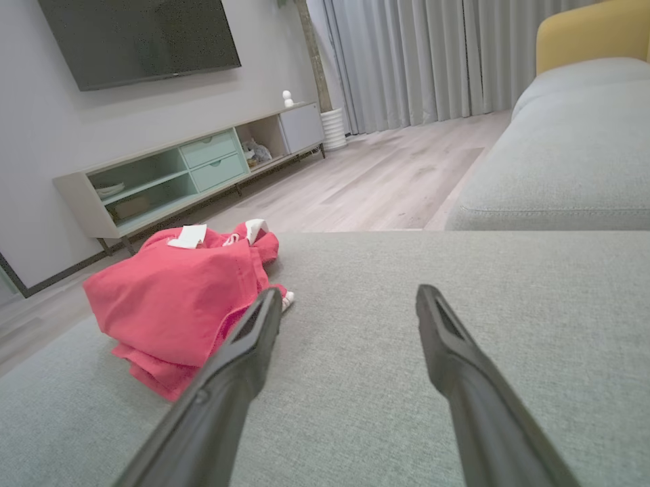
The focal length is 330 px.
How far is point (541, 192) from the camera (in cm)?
49.7
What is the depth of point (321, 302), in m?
0.308
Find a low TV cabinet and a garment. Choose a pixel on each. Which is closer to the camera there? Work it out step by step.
Low TV cabinet: pixel (181, 176), depth ≈ 204.6 cm
Garment: pixel (181, 297), depth ≈ 25.6 cm
Comparison: 25.6 < 204.6
Closer: garment
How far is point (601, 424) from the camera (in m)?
0.156
